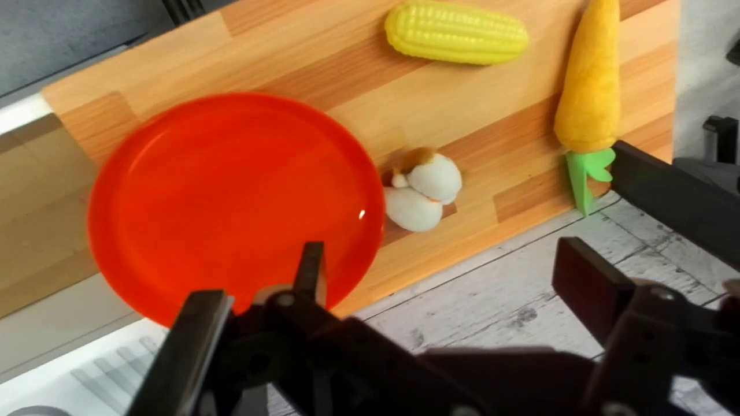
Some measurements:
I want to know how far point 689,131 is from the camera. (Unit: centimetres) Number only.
107.9
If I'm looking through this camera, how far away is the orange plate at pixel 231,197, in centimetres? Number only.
27.9
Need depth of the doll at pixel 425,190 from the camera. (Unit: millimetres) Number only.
278
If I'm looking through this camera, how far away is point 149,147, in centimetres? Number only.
25.1
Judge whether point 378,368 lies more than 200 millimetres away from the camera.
No
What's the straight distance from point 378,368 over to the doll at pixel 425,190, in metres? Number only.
0.204
